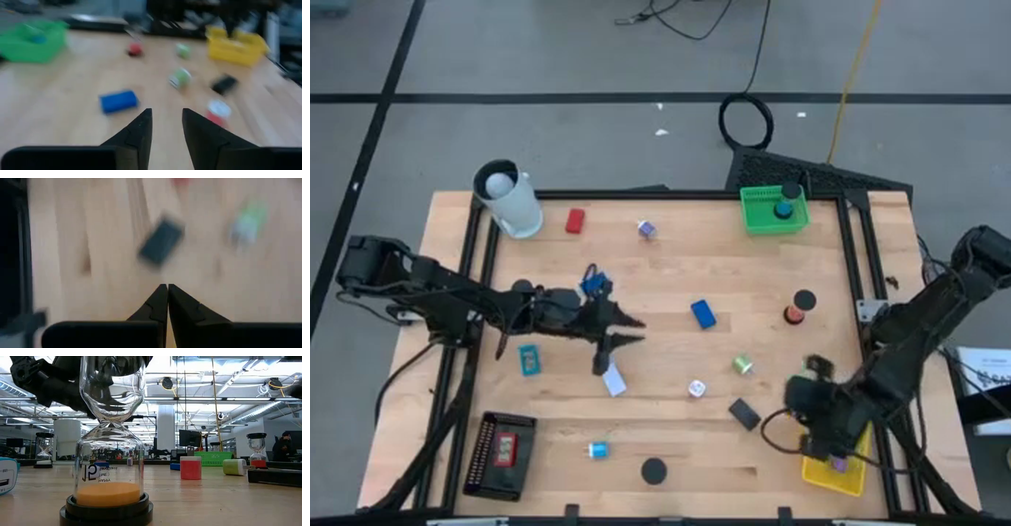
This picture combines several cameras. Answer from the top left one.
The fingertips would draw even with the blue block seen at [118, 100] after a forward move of fifteen centimetres.
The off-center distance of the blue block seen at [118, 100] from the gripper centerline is seven centimetres left.
